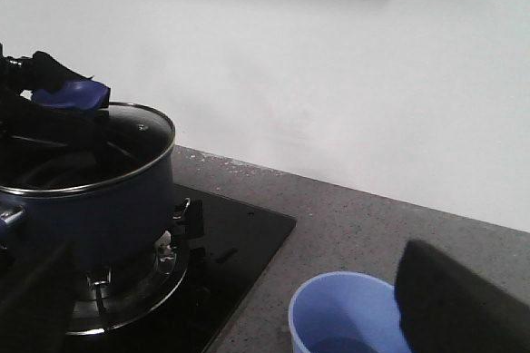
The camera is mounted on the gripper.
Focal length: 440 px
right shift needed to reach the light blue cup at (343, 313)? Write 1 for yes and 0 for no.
1
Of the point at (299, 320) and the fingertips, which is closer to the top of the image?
The fingertips are nearer the top of the image than the point at (299, 320).
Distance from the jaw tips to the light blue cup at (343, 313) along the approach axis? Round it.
That'd be 6 inches.
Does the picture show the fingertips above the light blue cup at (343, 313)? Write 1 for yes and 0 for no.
1.
